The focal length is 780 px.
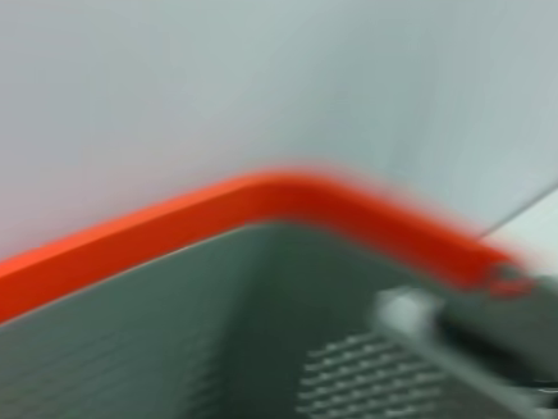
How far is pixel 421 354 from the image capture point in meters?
0.378

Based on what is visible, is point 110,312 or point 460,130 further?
point 460,130

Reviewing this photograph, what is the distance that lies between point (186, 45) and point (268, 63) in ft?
0.189

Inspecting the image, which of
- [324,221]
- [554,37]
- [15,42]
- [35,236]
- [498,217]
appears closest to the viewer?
[15,42]

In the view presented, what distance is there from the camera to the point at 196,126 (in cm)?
36.2

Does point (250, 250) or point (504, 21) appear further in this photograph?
point (504, 21)

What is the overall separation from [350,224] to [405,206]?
27mm

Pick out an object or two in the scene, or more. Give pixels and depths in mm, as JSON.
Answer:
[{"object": "storage bin", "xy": [411, 405], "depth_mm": 387}]

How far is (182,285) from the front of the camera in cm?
36.4

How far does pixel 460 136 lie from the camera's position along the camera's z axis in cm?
58.3

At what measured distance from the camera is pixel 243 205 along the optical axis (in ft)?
1.227

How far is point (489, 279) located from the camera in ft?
1.113

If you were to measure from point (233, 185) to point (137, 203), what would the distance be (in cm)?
4.6

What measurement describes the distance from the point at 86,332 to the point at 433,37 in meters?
0.283

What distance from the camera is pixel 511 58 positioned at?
58.6cm

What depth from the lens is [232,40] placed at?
13.89 inches

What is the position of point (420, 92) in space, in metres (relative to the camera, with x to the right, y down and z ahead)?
(0.090, -0.074, 0.508)

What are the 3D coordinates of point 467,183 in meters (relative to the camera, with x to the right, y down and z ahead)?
(0.151, -0.020, 0.637)
